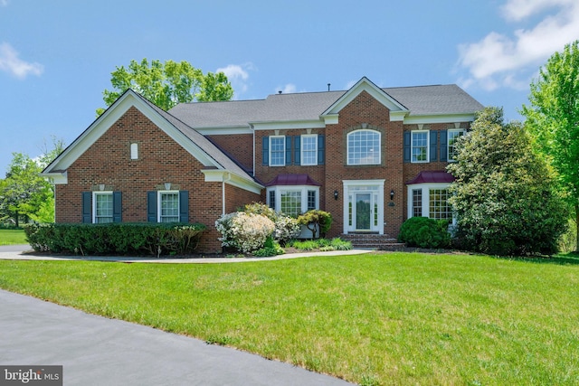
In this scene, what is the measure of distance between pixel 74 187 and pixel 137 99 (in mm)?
4793

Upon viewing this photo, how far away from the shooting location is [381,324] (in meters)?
5.35

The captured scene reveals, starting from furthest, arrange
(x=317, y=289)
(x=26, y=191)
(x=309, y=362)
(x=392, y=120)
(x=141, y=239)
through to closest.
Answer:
(x=26, y=191)
(x=392, y=120)
(x=141, y=239)
(x=317, y=289)
(x=309, y=362)

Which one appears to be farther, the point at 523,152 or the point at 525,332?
the point at 523,152

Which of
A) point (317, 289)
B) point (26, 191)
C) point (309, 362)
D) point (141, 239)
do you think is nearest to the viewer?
point (309, 362)

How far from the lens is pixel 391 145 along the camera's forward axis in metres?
18.1

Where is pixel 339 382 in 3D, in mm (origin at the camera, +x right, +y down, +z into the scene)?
(500, 1891, 3553)

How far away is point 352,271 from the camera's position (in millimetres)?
9602

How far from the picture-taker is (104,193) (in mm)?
15484

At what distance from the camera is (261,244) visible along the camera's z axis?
557 inches

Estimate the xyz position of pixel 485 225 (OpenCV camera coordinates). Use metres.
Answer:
(8.11, 1.35, 14.77)

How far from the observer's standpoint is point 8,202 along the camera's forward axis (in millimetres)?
45406

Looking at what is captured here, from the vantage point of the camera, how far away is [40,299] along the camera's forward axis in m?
6.81

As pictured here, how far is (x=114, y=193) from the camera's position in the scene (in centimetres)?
1530

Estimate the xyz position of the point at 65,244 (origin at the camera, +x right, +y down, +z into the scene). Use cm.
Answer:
(-881, 203, 1404)

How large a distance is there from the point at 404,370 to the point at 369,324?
148 centimetres

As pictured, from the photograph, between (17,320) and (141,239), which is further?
(141,239)

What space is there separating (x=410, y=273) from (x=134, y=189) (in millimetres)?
11580

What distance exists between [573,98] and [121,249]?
23168mm

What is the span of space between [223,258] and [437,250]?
874 cm

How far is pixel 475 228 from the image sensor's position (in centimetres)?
1515

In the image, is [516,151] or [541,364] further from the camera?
[516,151]

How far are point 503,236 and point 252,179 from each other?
11540 millimetres
